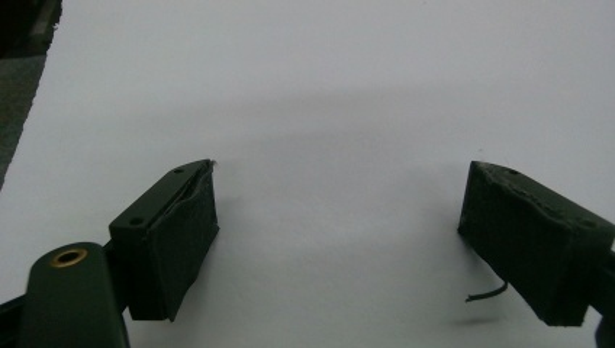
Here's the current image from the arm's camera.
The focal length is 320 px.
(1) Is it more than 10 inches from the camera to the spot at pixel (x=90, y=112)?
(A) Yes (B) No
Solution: B
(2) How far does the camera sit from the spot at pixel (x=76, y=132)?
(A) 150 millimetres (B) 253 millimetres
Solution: A
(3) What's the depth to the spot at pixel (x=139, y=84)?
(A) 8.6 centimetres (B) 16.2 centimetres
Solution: B
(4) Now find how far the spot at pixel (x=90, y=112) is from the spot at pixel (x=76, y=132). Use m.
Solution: 0.012 metres
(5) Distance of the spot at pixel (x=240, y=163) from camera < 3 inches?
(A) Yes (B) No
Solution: B
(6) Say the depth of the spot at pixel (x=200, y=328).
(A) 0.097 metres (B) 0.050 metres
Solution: A
